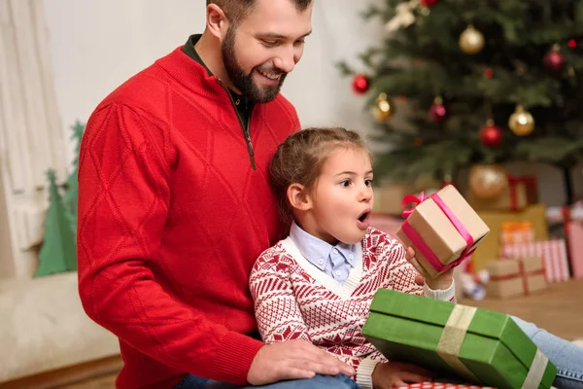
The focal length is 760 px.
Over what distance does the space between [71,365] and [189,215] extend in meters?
1.60

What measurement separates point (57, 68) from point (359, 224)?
6.56ft

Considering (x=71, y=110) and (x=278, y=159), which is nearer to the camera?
(x=278, y=159)

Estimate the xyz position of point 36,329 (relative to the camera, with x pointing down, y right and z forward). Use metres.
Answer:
(0.49, -0.92, 2.75)

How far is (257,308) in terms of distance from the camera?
5.00 ft

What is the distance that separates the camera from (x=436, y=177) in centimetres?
418

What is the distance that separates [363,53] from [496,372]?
10.4 feet

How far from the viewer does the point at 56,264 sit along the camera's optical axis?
3012 mm

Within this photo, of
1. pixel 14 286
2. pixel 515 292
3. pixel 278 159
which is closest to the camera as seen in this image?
pixel 278 159

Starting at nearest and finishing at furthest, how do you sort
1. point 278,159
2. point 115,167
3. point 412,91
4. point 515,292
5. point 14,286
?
point 115,167
point 278,159
point 14,286
point 515,292
point 412,91

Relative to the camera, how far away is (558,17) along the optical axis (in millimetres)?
3863

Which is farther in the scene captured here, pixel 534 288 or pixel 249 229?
pixel 534 288

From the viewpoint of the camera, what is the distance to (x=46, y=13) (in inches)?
122

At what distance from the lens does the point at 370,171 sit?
1635 millimetres

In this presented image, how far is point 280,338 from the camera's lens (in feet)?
4.75

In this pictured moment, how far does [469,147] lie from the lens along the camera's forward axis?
386cm

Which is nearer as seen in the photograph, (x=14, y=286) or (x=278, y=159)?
(x=278, y=159)

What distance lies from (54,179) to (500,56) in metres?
2.34

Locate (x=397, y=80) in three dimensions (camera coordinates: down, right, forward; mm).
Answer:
(-585, 545, 3912)

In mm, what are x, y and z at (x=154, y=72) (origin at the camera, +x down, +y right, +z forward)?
(-246, -277, 1541)

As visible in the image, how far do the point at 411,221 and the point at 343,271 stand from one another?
24 centimetres

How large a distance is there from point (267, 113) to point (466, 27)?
2399mm

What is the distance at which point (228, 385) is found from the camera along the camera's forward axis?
1418mm
